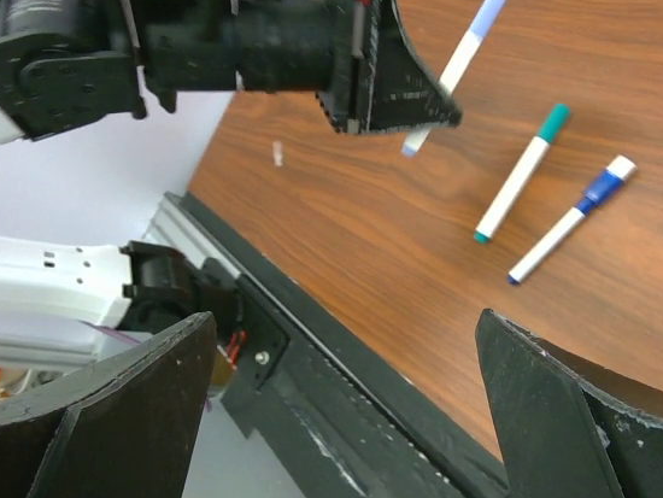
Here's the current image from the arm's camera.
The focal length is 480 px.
Project the fingertip-to-teal-capped pen vector onto the approach axis: how long is it, in centimetres? Roughly is fine. Say it as you would aloud.
Twenty-three centimetres
Compute the lateral displacement of the teal-capped pen from the center of the fingertips. Use centimetres. Roughly is fine. Say it as you would aloud.
Fifteen centimetres to the right
